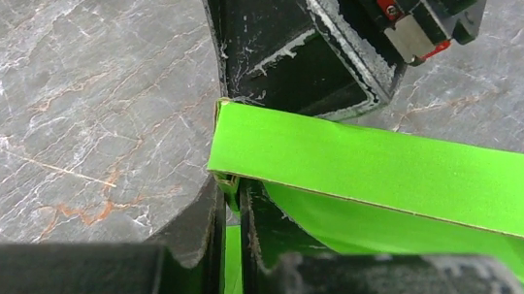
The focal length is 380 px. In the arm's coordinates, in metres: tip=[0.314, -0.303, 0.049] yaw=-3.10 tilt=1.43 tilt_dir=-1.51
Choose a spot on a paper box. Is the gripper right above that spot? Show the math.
Paper box: at (379, 172)
Where the gripper would land: (233, 178)
Offset right in the image ≈ 0.043 m
Offset up in the image ≈ -0.024 m
Image right, in the arm's axes = (cos(yaw), sin(yaw)) = (cos(-3.10), sin(-3.10)) = (-0.999, -0.042)
Image up, in the arm's axes = (-sin(yaw), cos(yaw)) = (0.042, -0.999)
Move = offset right * image right + offset up * image up = 0.043 * (-0.999, -0.042) + (-0.024) * (0.042, -0.999) = (-0.044, 0.022) m
New position = tip + move = (0.314, -0.303) + (-0.044, 0.022) = (0.270, -0.281) m
Distance to move = sqrt((-0.044)^2 + 0.022^2) = 0.049 m
Lined up (within 0.02 m)? 0.049 >= 0.02, so no
